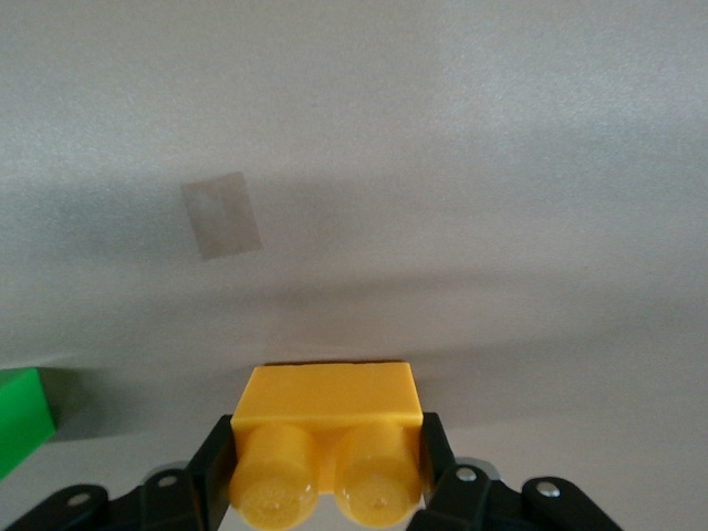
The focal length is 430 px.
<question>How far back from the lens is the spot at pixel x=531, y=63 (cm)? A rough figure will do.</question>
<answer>15</answer>
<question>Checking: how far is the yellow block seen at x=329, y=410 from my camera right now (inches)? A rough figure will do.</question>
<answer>6</answer>
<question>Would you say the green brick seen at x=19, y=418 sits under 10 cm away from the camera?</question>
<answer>no</answer>
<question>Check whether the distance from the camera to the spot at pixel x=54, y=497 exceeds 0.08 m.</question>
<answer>yes</answer>
